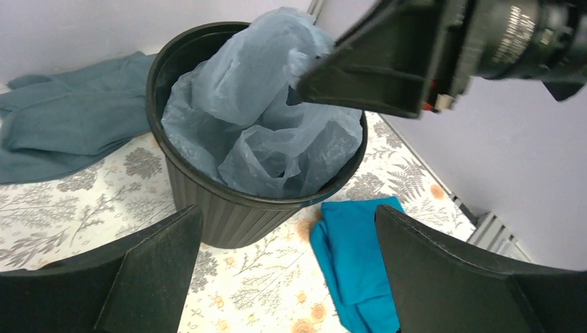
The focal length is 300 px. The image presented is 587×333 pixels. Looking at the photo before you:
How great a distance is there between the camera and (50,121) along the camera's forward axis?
0.447 meters

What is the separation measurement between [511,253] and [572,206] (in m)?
0.165

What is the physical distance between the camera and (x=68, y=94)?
471 millimetres

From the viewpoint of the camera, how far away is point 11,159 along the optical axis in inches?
16.83

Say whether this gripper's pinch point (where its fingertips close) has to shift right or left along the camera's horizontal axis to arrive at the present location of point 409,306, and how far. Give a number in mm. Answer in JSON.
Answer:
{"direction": "right", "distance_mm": 44}

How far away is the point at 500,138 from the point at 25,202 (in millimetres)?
894

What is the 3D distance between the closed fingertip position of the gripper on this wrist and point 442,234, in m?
0.071

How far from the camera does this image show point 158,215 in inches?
18.90

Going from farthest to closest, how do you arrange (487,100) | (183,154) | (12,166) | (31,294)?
(487,100) > (12,166) > (183,154) > (31,294)

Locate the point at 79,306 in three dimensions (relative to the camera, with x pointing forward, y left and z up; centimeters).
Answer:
(6.3, 4.6, -2.9)

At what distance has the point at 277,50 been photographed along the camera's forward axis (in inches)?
9.62

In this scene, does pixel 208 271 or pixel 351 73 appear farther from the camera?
pixel 208 271

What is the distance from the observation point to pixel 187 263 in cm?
12.6

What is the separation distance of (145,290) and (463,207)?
81.9cm

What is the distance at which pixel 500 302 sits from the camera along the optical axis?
6.0 cm

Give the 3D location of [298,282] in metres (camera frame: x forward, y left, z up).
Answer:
(0.506, -0.006, -0.192)

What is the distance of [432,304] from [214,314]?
16.76 inches

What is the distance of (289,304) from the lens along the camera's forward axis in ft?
1.591

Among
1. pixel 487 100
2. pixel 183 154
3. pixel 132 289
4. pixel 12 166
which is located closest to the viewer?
pixel 132 289

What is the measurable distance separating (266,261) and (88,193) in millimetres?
302

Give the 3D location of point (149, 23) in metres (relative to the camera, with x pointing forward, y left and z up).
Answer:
(0.577, 0.285, 0.285)

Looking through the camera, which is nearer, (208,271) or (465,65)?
(465,65)

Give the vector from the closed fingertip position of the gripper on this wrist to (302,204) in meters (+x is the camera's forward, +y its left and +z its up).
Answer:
(0.130, -0.010, -0.014)

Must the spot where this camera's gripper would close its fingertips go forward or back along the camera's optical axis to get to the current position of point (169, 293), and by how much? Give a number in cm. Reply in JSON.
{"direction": "back", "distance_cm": 4.2}

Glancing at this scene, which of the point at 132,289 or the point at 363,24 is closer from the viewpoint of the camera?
the point at 132,289

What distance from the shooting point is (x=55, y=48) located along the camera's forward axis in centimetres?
50.2

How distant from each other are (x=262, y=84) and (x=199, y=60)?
124 millimetres
